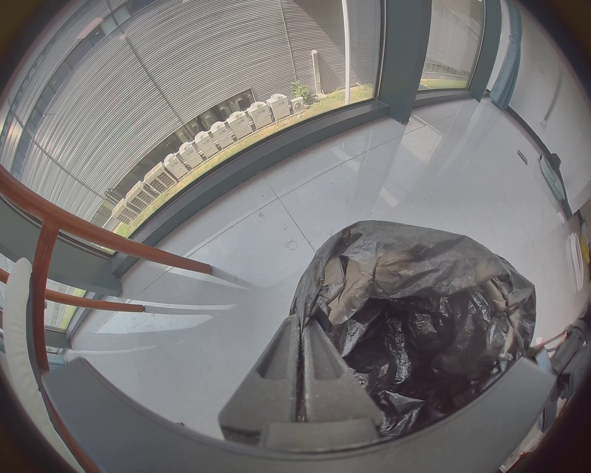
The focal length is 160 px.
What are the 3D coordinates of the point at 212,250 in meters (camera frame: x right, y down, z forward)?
(-0.249, 0.043, 0.446)

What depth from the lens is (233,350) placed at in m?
0.33

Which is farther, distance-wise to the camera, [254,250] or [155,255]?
[254,250]

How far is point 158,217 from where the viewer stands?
0.47 m

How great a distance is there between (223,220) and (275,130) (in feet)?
1.21

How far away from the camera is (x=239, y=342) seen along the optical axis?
33.9cm

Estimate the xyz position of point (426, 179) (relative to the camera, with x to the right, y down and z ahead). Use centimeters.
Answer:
(43.5, -18.8, 42.0)

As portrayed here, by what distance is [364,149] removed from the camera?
501 millimetres

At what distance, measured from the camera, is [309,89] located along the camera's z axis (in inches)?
17.16

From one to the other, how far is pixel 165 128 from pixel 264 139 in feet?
1.07

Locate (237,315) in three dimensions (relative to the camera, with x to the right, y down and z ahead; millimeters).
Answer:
(-146, 199, 366)

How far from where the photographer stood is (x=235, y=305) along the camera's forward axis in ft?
1.23

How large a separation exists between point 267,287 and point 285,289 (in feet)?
0.15

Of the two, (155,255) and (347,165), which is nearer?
(155,255)

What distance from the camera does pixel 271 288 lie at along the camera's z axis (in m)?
0.38

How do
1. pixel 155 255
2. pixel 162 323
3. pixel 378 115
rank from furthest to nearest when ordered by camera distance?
1. pixel 378 115
2. pixel 162 323
3. pixel 155 255

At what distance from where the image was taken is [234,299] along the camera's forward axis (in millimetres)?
382

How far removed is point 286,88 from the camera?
40.3 centimetres

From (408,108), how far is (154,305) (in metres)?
1.24

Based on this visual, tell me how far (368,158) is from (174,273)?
754mm

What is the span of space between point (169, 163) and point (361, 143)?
0.67 m

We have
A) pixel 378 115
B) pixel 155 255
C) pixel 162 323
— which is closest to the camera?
pixel 155 255
